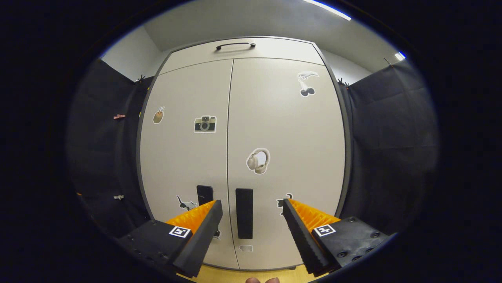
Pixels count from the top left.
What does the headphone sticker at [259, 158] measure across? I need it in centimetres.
about 4.1 centimetres
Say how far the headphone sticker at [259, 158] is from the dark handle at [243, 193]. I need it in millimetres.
about 83 millimetres
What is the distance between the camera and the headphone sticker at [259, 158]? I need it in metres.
about 0.237 metres
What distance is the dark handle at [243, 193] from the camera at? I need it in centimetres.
about 22.7 centimetres
